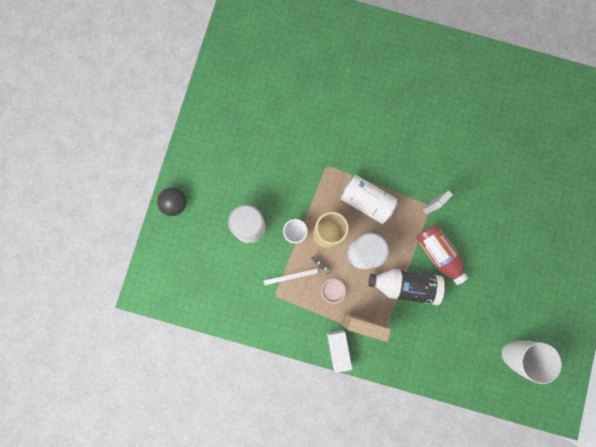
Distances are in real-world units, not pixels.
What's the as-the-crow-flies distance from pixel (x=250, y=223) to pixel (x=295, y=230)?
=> 14.5 cm
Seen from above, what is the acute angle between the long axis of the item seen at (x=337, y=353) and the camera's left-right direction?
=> 80 deg
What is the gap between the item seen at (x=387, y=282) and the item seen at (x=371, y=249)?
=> 1.2 cm
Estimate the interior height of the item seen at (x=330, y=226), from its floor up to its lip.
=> 11.8 cm
